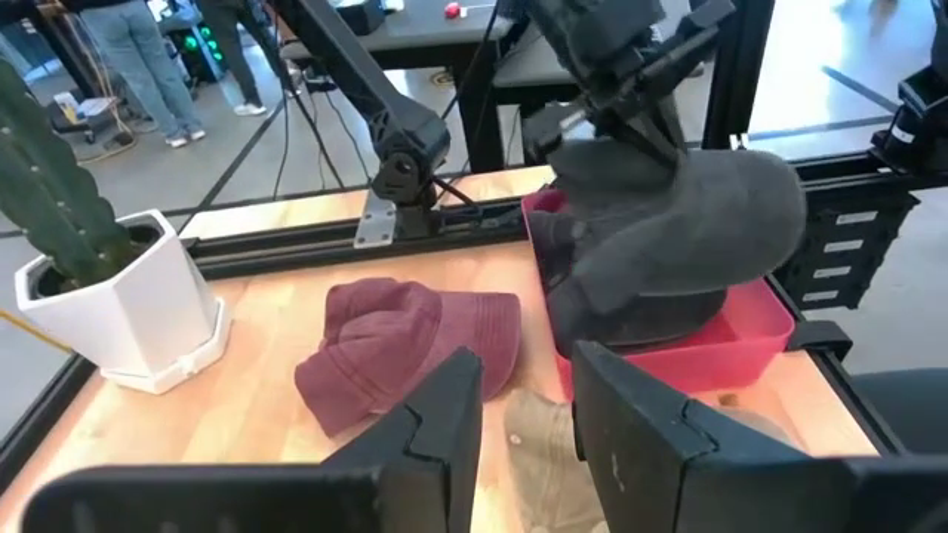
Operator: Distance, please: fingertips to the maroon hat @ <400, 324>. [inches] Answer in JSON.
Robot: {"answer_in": 13.6}
